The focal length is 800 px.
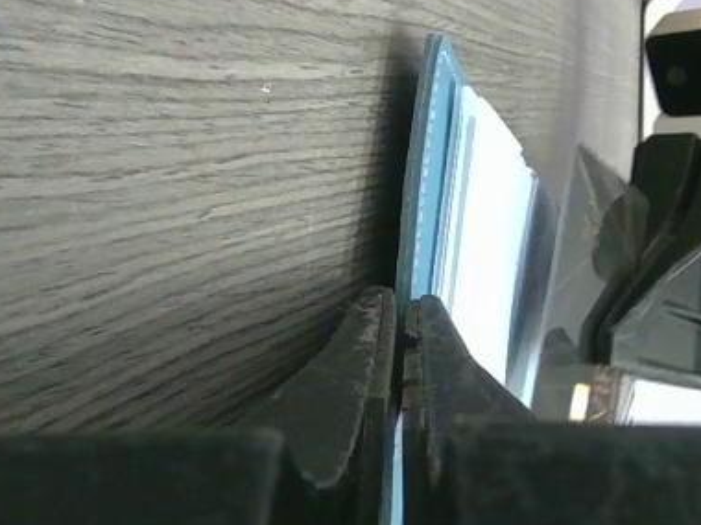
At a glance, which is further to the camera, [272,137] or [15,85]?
[272,137]

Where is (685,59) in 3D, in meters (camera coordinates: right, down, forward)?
(0.141, -0.085, 0.322)

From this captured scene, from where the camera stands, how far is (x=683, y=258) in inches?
10.33

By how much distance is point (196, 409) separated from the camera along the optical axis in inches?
4.38

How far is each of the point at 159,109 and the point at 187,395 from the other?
3.8 cm

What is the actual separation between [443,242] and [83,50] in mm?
92

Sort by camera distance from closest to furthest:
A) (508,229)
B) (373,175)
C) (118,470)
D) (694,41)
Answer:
(118,470) < (373,175) < (508,229) < (694,41)

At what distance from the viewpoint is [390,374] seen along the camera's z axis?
104 mm

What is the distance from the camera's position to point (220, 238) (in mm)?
111

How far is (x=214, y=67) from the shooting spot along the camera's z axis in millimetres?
105

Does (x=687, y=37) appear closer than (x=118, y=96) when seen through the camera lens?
No

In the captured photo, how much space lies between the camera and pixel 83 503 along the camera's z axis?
34 mm

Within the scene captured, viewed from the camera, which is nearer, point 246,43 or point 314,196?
point 246,43

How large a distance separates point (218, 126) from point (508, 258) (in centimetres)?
12.6

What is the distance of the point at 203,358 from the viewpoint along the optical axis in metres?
0.111

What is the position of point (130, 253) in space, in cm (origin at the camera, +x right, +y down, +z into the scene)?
(-2.5, -0.1, 9.5)

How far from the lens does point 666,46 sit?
1.057 feet

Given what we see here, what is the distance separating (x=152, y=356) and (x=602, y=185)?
0.623 feet

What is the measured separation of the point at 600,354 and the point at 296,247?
0.473ft

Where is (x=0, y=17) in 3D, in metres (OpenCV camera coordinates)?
(-0.032, -0.023, 0.075)

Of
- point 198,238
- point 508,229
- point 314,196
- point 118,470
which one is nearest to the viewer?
point 118,470

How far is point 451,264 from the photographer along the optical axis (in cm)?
16.8
